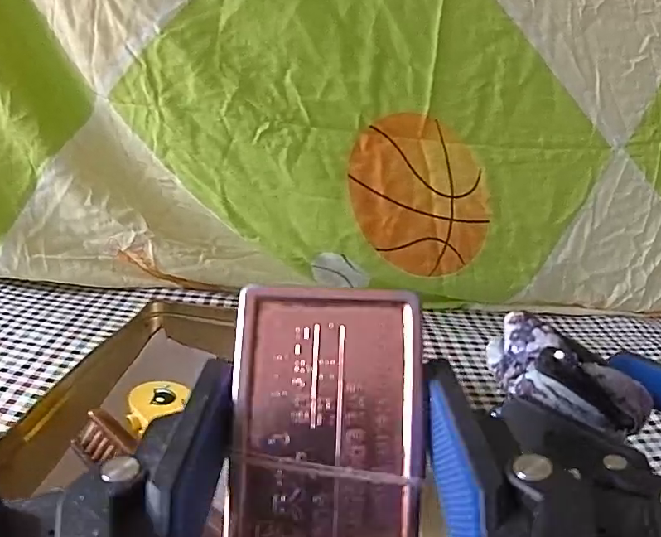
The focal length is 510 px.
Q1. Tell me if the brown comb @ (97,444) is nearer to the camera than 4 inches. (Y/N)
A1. N

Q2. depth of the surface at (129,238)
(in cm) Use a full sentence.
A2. The depth of the surface at (129,238) is 48.2 centimetres.

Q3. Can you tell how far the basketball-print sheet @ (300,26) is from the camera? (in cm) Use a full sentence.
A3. The basketball-print sheet @ (300,26) appears at a camera distance of 42.2 centimetres.

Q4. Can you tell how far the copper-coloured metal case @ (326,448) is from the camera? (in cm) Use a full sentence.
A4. The copper-coloured metal case @ (326,448) sits 10.0 centimetres from the camera.

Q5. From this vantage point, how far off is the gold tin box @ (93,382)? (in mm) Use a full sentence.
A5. The distance from the camera to the gold tin box @ (93,382) is 277 millimetres.

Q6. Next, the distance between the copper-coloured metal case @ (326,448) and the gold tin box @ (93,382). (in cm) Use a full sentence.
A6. The copper-coloured metal case @ (326,448) and the gold tin box @ (93,382) are 22.9 centimetres apart.

